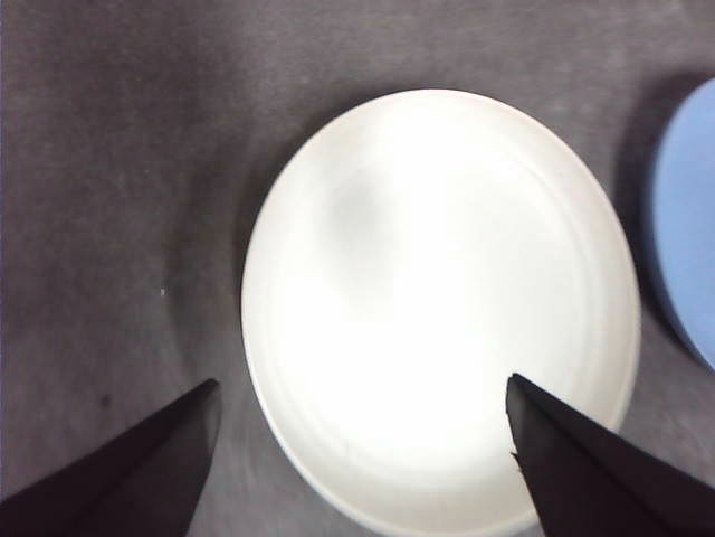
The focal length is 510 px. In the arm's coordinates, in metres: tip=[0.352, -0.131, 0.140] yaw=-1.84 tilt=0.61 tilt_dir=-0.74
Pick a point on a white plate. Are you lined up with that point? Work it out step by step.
White plate: at (438, 252)
Where the gripper would land if it went straight down: (296, 378)
Gap right in the picture ~ 0.072 m
Gap up in the picture ~ 0.060 m
Picture right, in the arm's axes = (cos(yaw), sin(yaw)) = (cos(-1.84), sin(-1.84)) = (-0.266, -0.964)
Picture up, in the arm's axes = (-sin(yaw), cos(yaw)) = (0.964, -0.266)
Move = gap right * picture right + gap up * picture up = 0.072 * (-0.266, -0.964) + 0.060 * (0.964, -0.266) = (0.039, -0.085) m
New position = tip + move = (0.352, -0.131) + (0.039, -0.085) = (0.391, -0.216) m
Length of the move = sqrt(0.039**2 + (-0.085)**2) = 0.094 m
Lined up (within 0.02 m)? 0.094 >= 0.02, so no
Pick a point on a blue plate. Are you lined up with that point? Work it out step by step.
Blue plate: at (682, 200)
Where the gripper would land if it went straight down: (296, 378)
Gap right in the picture ~ 0.233 m
Gap up in the picture ~ 0.102 m
Picture right, in the arm's axes = (cos(yaw), sin(yaw)) = (cos(-1.84), sin(-1.84)) = (-0.266, -0.964)
Picture up, in the arm's axes = (-sin(yaw), cos(yaw)) = (0.964, -0.266)
Move = gap right * picture right + gap up * picture up = 0.233 * (-0.266, -0.964) + 0.102 * (0.964, -0.266) = (0.036, -0.252) m
New position = tip + move = (0.352, -0.131) + (0.036, -0.252) = (0.388, -0.383) m
Length of the move = sqrt(0.036**2 + (-0.252)**2) = 0.255 m
Lined up (within 0.02 m)? 0.255 >= 0.02, so no
